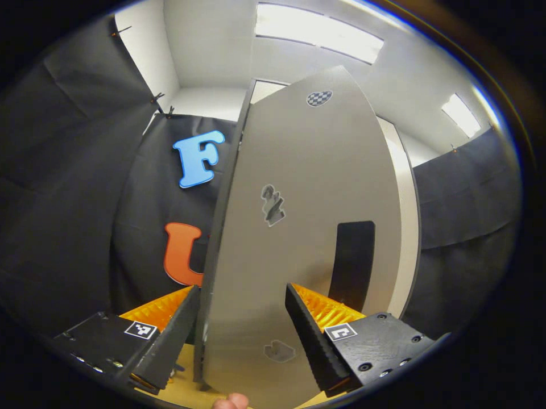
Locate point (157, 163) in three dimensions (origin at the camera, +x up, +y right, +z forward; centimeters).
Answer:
(24.1, -57.0, 75.3)

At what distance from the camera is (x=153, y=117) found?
2.652ft

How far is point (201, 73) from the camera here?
1399 mm

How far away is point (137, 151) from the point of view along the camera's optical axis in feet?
2.316

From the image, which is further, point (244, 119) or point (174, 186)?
point (174, 186)

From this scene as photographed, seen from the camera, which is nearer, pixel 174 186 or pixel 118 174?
pixel 118 174

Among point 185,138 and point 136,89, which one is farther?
point 185,138

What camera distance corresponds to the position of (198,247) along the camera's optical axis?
755mm

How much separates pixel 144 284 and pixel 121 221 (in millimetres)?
339

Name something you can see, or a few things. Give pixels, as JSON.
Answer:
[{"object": "small checkered sticker", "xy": [319, 98]}]

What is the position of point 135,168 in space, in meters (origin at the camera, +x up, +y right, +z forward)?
(0.208, -0.659, 0.683)

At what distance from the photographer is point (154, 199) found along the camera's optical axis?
707 millimetres

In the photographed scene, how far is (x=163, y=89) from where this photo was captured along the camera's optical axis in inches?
48.94

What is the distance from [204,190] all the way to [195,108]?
4.442 feet

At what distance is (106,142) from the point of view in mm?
452

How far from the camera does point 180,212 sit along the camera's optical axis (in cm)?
75.5

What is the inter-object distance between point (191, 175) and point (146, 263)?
0.528 m

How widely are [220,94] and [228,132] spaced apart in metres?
1.163
